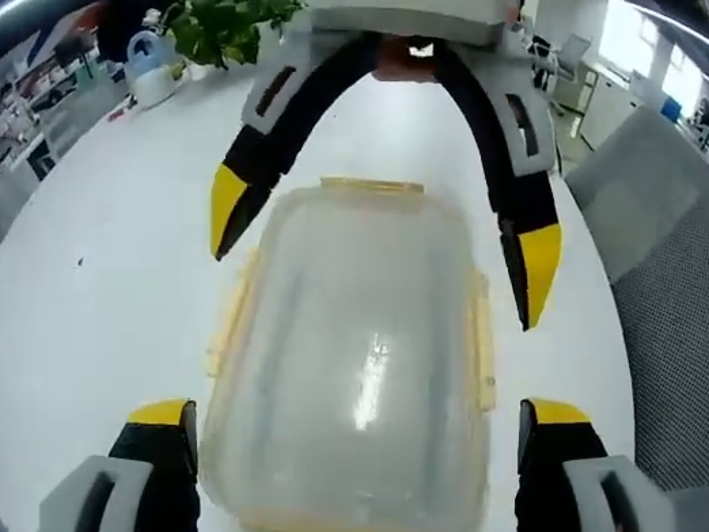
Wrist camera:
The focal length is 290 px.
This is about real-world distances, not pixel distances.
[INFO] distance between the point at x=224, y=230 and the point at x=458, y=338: 15.9 cm
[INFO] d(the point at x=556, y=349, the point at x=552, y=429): 13.4 cm
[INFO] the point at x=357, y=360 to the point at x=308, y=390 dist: 3.5 cm
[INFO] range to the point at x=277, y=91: 11.2 cm
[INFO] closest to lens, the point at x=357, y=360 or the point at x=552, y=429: The point at x=552, y=429
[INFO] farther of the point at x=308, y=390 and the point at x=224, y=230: The point at x=308, y=390
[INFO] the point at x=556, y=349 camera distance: 17.1 cm
